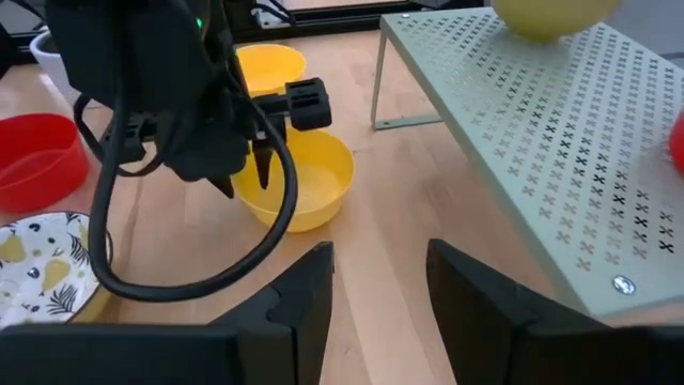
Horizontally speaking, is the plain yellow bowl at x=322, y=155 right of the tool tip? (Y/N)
N
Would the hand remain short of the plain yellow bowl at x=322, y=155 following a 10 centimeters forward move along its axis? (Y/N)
Y
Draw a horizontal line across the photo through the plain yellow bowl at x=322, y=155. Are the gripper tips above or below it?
below
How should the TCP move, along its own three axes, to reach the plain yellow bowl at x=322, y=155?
3.4 centimeters to the left; 3.6 centimeters down; 27.2 centimeters forward
